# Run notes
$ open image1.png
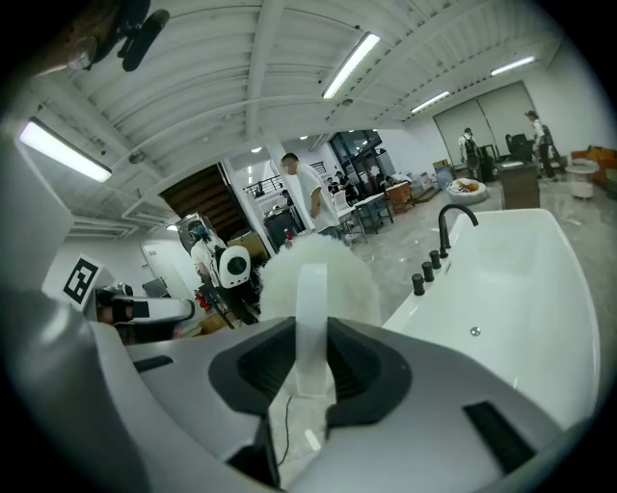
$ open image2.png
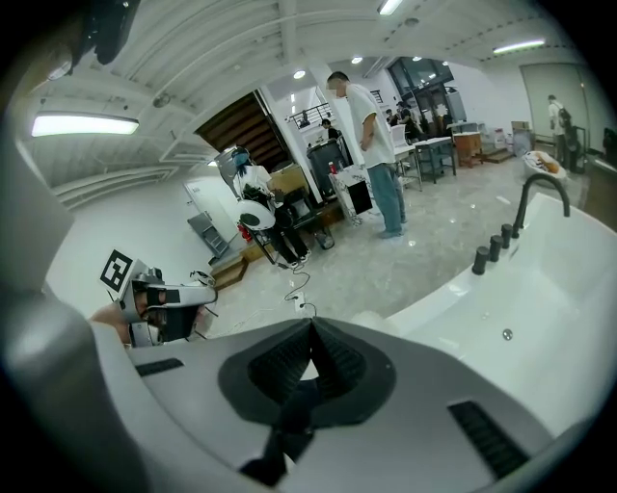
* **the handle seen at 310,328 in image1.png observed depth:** 0.10m
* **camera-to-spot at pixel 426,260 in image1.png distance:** 1.47m
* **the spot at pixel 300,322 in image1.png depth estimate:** 0.10m
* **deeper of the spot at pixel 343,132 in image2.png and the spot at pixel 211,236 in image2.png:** the spot at pixel 211,236 in image2.png
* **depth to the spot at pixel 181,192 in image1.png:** 2.30m
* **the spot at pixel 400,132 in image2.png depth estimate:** 2.08m
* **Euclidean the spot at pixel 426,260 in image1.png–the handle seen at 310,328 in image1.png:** 1.93m
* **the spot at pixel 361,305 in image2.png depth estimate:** 1.07m
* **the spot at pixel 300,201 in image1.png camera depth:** 2.58m
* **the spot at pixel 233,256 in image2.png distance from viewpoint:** 2.82m
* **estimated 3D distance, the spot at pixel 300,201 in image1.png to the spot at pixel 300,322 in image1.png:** 2.65m
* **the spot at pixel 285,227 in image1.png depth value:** 2.83m
